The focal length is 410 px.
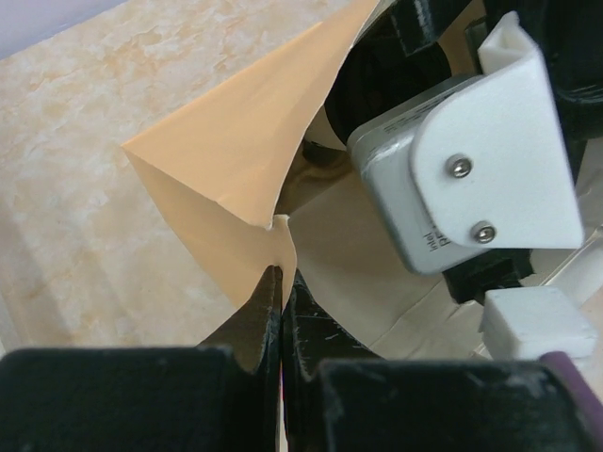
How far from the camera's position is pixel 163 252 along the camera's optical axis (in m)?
0.364

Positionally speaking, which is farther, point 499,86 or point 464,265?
point 464,265

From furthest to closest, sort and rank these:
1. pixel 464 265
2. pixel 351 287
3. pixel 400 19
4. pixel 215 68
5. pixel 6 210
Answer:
1. pixel 215 68
2. pixel 6 210
3. pixel 351 287
4. pixel 400 19
5. pixel 464 265

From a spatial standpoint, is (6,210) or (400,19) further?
(6,210)

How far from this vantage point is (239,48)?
46.5 cm

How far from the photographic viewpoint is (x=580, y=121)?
14.0 cm

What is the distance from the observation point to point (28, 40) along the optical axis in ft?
1.579

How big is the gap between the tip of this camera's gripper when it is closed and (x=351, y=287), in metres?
0.161

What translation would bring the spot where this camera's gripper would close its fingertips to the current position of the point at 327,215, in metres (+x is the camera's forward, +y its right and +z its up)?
(0.184, 0.027, 0.028)

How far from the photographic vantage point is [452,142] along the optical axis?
0.096 m

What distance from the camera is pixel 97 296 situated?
34.9cm

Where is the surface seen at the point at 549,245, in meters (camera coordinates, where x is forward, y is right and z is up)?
(0.106, 0.063, -0.005)

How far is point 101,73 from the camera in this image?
0.457m

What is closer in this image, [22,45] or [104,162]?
[104,162]

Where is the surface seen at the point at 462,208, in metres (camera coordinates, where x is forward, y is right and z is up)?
(0.102, 0.039, 0.004)

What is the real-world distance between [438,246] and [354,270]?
0.653 feet

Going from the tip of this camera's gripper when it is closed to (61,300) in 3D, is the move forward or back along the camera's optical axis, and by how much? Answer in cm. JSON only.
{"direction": "forward", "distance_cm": 19.9}

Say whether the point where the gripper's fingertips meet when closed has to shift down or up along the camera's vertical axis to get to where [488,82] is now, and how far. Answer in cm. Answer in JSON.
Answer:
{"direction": "up", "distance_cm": 5.1}

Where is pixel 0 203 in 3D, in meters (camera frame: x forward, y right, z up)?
(0.391, -0.302, 0.022)

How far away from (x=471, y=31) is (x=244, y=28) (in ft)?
1.331

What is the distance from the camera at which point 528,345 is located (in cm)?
9.4

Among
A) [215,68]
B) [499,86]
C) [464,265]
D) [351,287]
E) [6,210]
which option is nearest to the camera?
[499,86]

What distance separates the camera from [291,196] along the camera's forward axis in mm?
343

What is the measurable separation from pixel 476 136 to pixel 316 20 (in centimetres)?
44.6

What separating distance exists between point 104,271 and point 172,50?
271 mm

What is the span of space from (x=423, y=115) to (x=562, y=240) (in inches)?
1.87

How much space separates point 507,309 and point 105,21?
56.3cm
